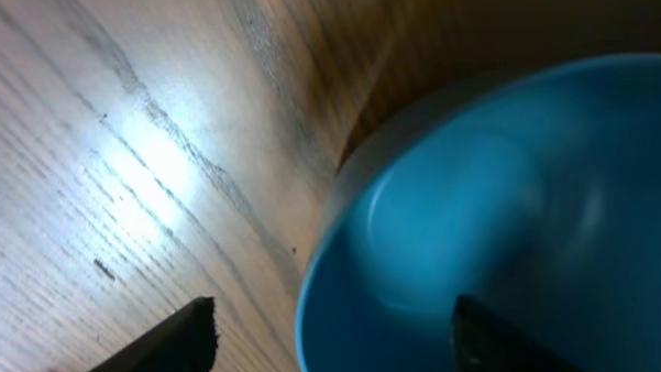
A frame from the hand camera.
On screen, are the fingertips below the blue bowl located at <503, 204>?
Yes.
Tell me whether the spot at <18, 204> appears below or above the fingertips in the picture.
In the picture, the spot at <18, 204> is above the fingertips.
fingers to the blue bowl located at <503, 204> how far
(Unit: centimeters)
Looks like 12.1 cm.
